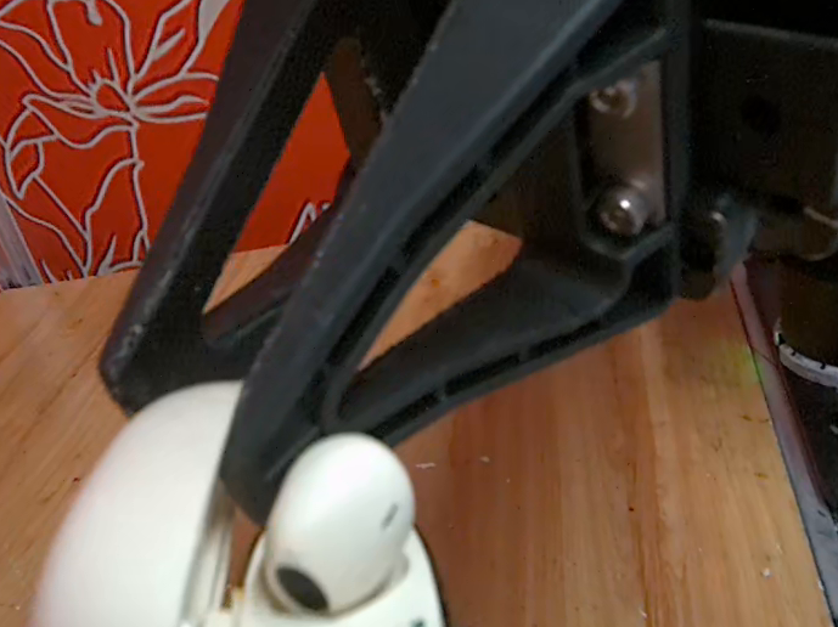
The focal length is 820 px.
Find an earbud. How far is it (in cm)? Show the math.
Location: (341, 509)
Edge pixels: (275, 503), (404, 546)
Size in the image = √((404 - 275)² + (546 - 503)²) = 136 px
Actual size ≈ 1.5 cm
Distance = focal length · actual size / size in the image = 820 · 1.5 / 136 = 9.0 cm
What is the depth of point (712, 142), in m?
0.12
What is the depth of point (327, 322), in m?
0.09
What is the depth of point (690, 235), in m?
0.13
